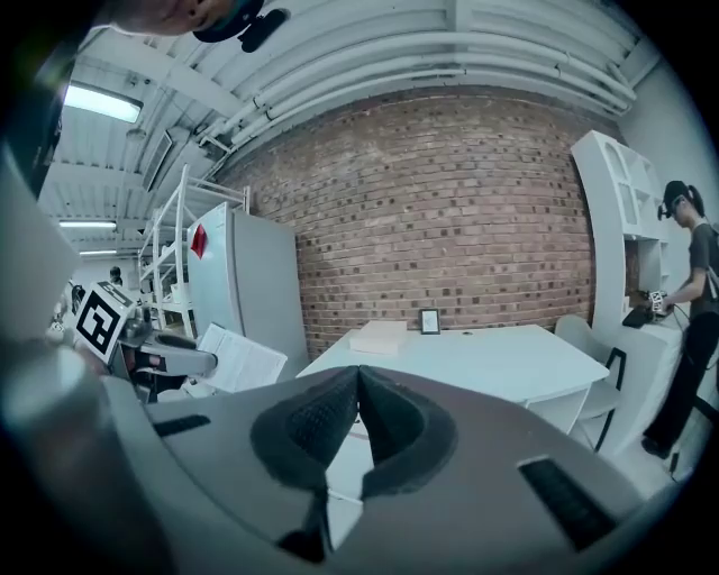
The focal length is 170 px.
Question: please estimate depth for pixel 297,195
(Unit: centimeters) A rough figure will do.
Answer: Around 119 centimeters.

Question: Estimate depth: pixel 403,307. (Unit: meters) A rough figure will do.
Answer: Around 1.03 meters.

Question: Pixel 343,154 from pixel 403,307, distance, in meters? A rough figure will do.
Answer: Around 1.15 meters.

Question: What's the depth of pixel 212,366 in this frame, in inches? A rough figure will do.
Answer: Around 7 inches.

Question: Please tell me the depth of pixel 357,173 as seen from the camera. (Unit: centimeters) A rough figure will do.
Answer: Around 102 centimeters.

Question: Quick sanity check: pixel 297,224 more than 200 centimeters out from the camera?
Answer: No.

